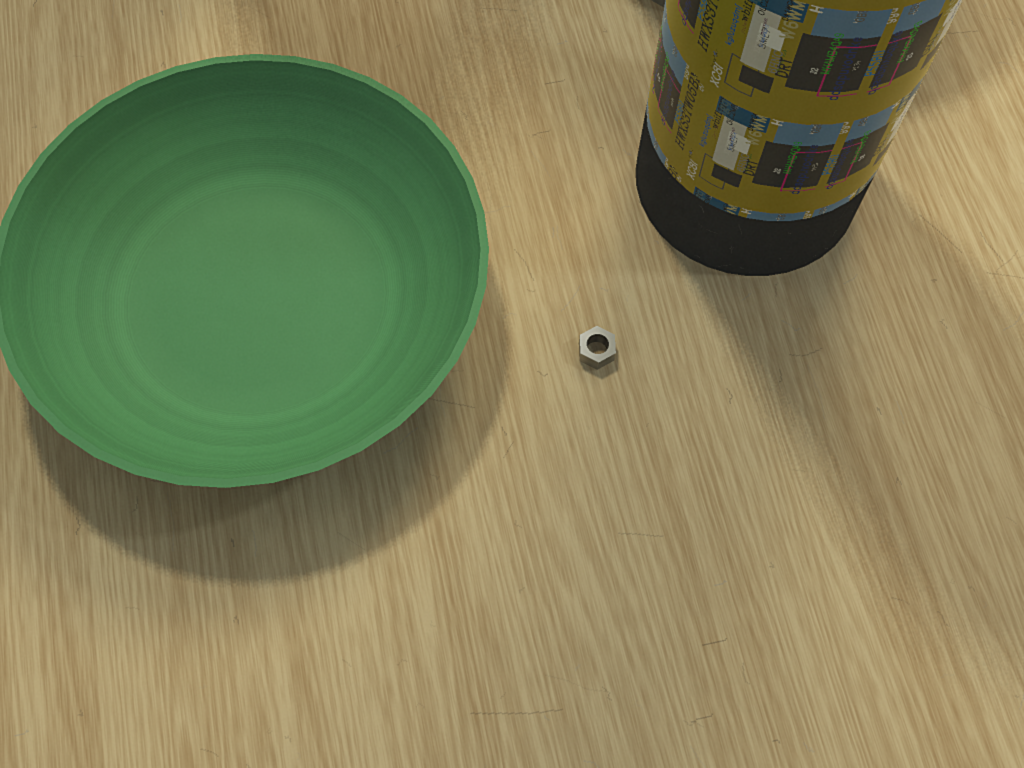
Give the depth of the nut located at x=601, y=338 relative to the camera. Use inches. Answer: 18.0 in
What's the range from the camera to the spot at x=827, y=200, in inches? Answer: 16.9 in
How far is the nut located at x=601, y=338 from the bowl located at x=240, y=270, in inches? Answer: 5.4 in
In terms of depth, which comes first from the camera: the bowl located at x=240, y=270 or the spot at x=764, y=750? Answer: The spot at x=764, y=750
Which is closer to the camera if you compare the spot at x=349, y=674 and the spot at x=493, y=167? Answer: The spot at x=349, y=674
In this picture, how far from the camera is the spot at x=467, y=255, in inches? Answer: 17.5 in
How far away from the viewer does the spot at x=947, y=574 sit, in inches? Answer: 16.8 in
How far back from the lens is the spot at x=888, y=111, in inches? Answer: 15.4 in
